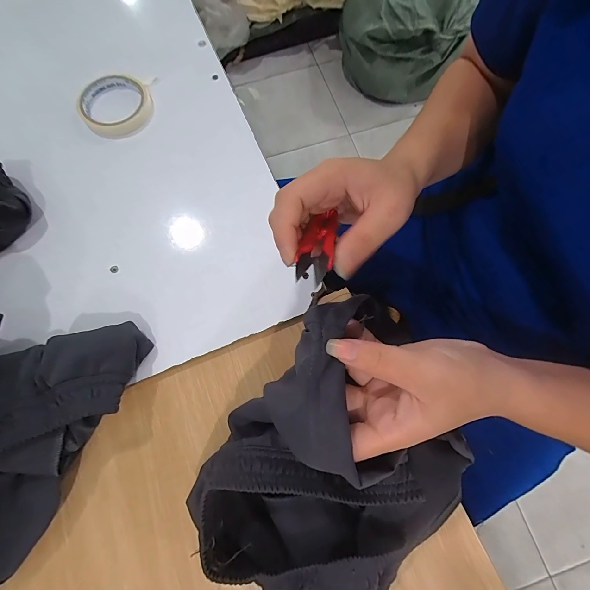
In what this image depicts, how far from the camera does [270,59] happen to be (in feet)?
4.63

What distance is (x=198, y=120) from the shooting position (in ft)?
1.81

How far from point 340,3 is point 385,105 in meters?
0.45

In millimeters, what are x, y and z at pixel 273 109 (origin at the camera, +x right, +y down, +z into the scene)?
(-93, -786, 1355)

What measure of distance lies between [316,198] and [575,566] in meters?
1.36

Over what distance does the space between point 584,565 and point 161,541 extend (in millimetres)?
1265

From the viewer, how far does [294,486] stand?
248 mm

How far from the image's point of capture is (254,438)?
0.889 feet

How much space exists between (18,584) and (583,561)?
1.35 metres

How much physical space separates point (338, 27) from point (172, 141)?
1330 millimetres

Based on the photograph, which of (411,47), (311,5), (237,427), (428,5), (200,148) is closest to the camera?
(237,427)

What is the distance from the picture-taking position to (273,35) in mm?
1371

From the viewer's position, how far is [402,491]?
0.816ft

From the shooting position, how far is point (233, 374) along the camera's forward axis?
341mm

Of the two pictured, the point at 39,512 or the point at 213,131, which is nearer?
the point at 39,512

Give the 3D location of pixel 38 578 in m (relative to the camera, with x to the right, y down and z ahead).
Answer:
(-0.236, 0.262, 0.294)

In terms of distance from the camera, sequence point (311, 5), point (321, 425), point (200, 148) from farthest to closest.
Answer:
point (311, 5)
point (200, 148)
point (321, 425)

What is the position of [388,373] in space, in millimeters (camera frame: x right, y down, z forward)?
(55, 46, 186)

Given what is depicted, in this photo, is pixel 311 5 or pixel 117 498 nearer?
pixel 117 498

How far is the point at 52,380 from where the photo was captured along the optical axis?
0.28 metres

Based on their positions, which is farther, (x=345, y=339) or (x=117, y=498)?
(x=117, y=498)

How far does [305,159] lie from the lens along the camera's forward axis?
1290mm

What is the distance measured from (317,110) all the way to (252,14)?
44.9 cm
